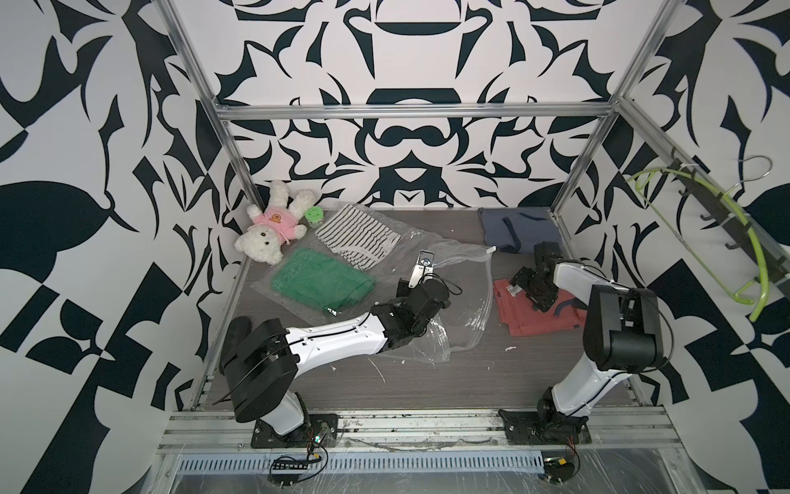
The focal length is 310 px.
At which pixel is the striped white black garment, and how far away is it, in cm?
(365, 241), 111.5 cm
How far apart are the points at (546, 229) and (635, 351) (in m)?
0.71
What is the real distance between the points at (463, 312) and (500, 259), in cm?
26.1
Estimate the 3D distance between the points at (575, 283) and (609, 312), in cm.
13.7
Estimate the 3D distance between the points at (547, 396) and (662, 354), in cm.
27.7
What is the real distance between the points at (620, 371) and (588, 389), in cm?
7.8
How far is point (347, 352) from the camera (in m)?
0.51
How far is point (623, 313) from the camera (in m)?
0.54
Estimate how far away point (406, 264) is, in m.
1.05
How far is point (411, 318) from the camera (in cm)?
60.8
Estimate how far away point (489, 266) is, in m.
0.89
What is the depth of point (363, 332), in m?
0.54
